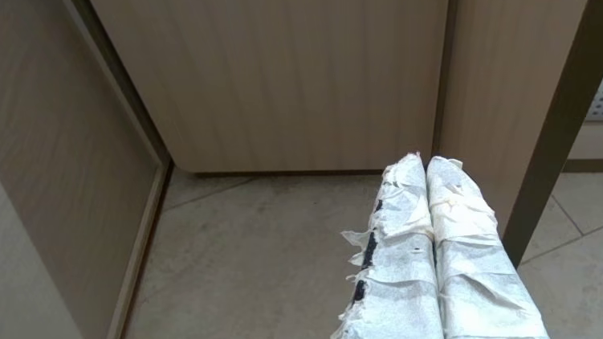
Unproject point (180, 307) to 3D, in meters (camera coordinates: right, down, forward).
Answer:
(-0.181, 0.210, 0.816)

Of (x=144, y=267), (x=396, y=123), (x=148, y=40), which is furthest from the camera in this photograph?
(x=144, y=267)

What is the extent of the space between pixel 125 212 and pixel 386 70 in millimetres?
442

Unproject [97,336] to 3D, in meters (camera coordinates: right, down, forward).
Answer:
(-0.272, 0.227, 0.737)

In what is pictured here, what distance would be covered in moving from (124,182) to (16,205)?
238 mm

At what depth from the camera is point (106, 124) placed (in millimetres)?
786

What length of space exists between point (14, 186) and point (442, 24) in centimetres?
51.5

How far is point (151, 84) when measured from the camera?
76.6 centimetres

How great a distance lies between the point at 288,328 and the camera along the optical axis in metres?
0.77

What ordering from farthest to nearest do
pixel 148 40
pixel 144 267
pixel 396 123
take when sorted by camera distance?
pixel 144 267
pixel 396 123
pixel 148 40

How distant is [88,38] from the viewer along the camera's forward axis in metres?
0.74

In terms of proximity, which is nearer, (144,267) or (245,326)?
(245,326)

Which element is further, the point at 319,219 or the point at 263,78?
the point at 319,219

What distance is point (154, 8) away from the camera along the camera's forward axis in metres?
0.67

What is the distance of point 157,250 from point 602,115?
77.6 cm

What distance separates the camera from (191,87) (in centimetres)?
76.6

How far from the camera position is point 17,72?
0.61 meters

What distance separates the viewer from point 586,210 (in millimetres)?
820

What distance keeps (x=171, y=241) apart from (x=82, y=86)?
28.7cm

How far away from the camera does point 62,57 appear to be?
0.69 metres

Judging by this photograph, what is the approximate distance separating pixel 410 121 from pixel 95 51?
0.44m

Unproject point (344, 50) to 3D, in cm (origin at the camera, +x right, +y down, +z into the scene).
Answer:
(5.8, -15.3, 68.7)
